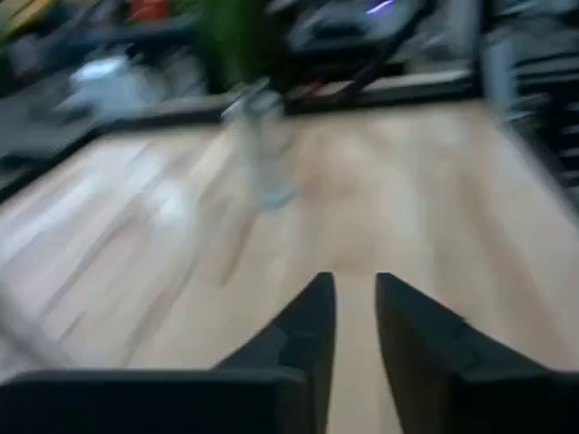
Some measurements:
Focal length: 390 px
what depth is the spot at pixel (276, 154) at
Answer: 17.4in
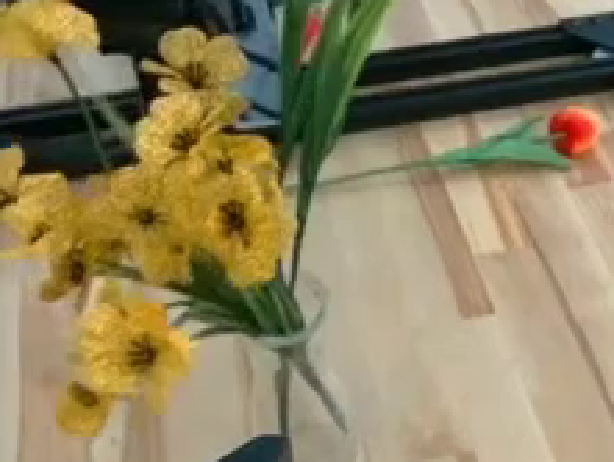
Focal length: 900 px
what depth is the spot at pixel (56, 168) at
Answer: 28.4in
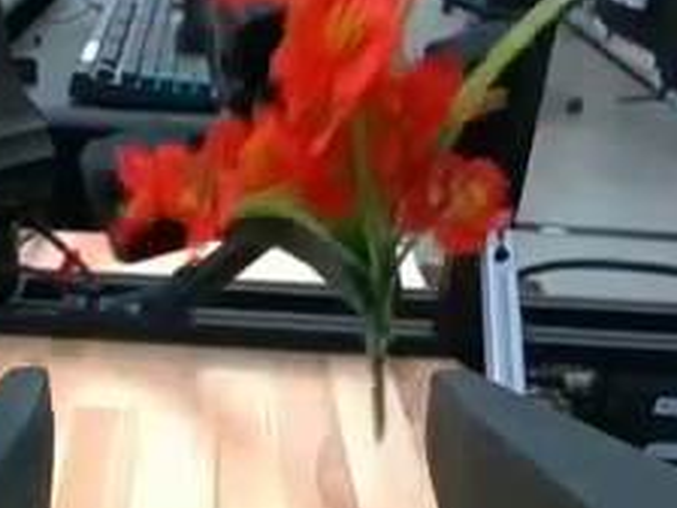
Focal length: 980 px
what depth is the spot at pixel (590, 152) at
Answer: 148.1in
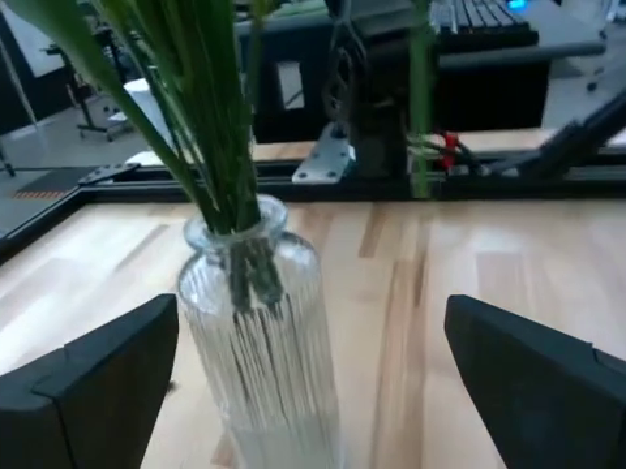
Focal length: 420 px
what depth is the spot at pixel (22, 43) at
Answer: 159.5in
